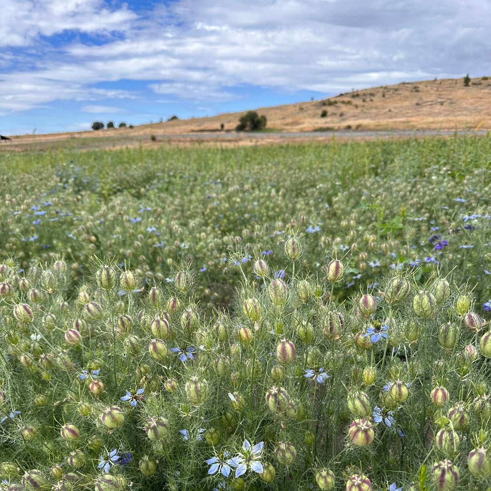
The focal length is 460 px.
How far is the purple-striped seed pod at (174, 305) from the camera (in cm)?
54.8
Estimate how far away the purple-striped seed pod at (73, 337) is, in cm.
57.2
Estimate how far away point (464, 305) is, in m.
0.499
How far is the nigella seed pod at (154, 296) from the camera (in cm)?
55.7
